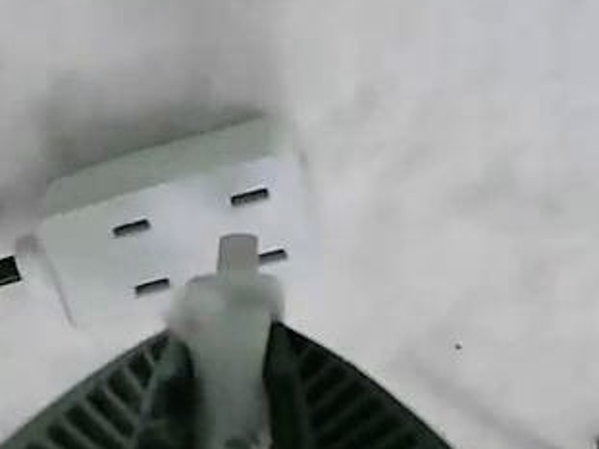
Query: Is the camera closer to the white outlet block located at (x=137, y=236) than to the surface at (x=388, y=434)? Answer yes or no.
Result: No
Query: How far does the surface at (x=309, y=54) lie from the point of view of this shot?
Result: 0.151 metres
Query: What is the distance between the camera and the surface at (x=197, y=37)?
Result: 0.149 metres
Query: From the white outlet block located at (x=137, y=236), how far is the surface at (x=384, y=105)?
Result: 0.052 metres
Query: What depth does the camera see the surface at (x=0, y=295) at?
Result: 0.179 metres
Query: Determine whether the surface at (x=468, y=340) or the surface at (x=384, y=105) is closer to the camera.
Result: The surface at (x=384, y=105)
